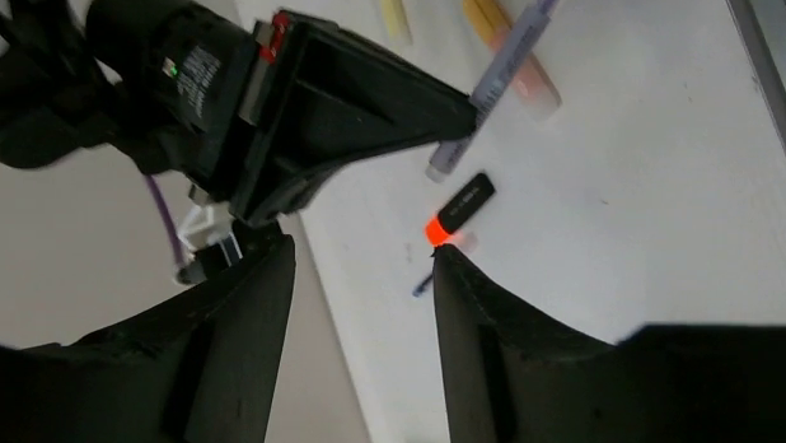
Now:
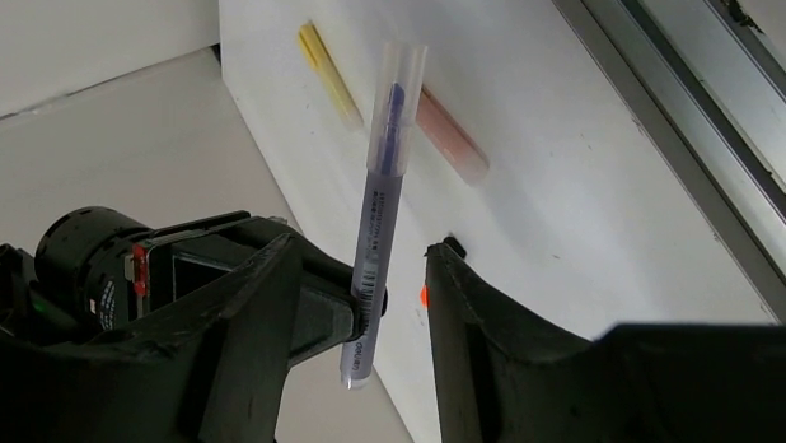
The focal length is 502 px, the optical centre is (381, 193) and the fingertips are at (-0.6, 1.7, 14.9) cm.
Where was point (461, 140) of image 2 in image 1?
[536, 75]
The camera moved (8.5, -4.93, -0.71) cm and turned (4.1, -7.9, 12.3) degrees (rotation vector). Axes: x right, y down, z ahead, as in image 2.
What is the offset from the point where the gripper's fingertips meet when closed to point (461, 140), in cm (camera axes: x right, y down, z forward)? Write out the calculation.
In image 1: (536, 75)
Lens distortion: small
Without the rotation = (536, 75) rotated by (-4.1, 7.9, -12.3) degrees = (585, 69)
Disparity in x = 585 - 461 = 124 px
Pixels from centre = 585 - 381 = 204 px
Depth = (focal length * move right - pixels from centre * move ahead) / disparity = (502 * 8.5 - 204 * (-0.71)) / 124 = (4267 - (-144.84)) / 124 = 4411.84 / 124 = 35.6 cm
Right of the camera = (x - centre x) * depth / focal length = (461 - 381) * 35.6 / 502 = 5.7 cm
Down from the camera = (y - centre y) * depth / focal length = (140 - 193) * 35.6 / 502 = -3.8 cm
From the fingertips = (right, down, depth) - fingertips = (5.7, -3.8, 35.6) - (-0.6, 1.7, 14.9) = (6.3, -5.5, 20.7) cm
Would closing now pinch that exact spot? no
